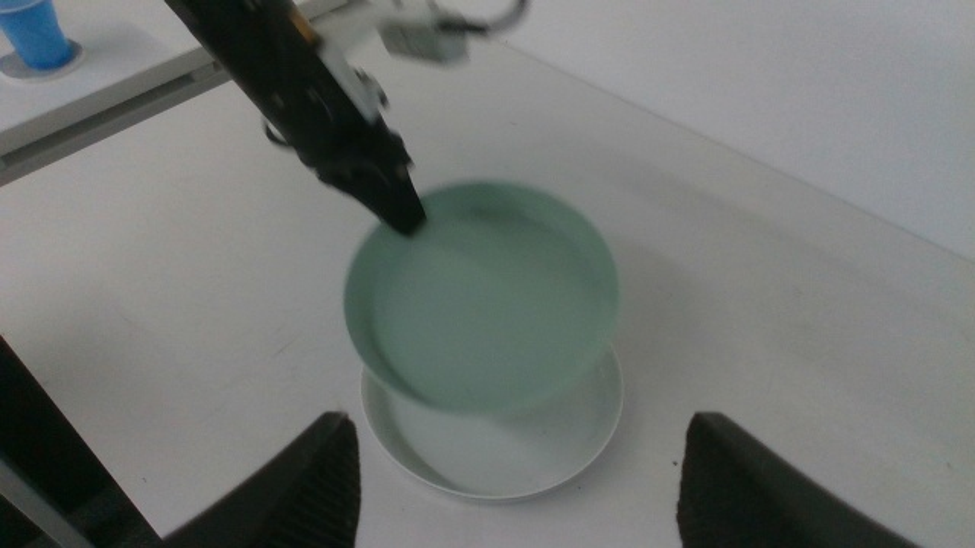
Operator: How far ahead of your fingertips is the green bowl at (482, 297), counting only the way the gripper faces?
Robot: 31.9 centimeters
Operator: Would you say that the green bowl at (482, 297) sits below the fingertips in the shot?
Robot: no
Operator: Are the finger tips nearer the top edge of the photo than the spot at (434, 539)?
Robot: yes
